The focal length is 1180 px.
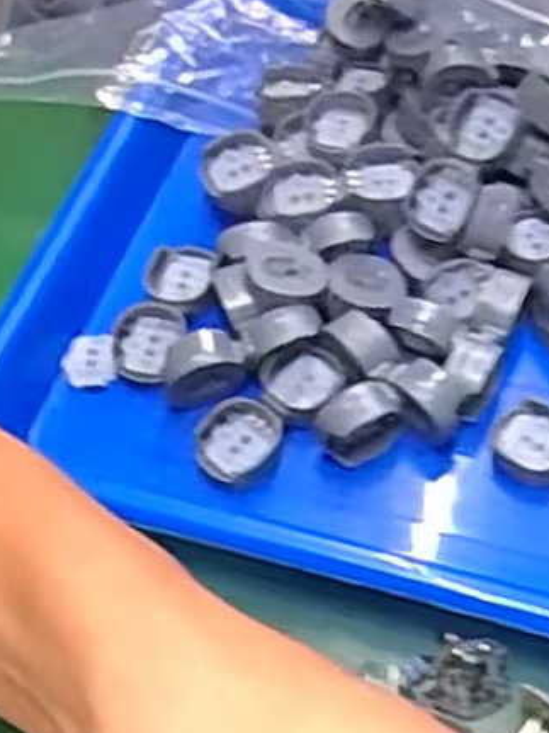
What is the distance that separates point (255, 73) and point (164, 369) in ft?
0.479

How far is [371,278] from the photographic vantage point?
0.423m

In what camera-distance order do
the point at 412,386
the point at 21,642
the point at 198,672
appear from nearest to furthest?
the point at 198,672
the point at 21,642
the point at 412,386

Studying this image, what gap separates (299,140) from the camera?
0.448 meters

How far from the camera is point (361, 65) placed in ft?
1.530

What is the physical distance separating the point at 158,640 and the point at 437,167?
24.2cm

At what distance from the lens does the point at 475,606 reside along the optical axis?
344mm

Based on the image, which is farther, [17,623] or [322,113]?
[322,113]

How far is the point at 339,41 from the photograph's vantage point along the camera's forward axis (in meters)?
0.468

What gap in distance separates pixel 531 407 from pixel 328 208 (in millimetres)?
104

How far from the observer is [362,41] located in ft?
1.513

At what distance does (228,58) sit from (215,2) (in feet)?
0.093

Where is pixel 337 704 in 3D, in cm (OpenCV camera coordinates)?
(1.2, 6.1, 21.6)

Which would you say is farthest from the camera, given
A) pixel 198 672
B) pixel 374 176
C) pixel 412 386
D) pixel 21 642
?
pixel 374 176

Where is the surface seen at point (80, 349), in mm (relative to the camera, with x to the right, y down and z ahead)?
(-68, -6, 428)

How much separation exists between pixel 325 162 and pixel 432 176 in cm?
4.2

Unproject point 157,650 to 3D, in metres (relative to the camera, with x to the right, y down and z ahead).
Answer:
(-0.021, 0.052, 0.223)

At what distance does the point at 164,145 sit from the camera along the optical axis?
467mm

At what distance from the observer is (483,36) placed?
1.249 ft

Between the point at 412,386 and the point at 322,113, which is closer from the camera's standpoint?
the point at 412,386

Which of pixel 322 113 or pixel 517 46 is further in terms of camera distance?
pixel 322 113

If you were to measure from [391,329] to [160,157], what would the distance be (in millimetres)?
128

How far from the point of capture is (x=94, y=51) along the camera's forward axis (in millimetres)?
498
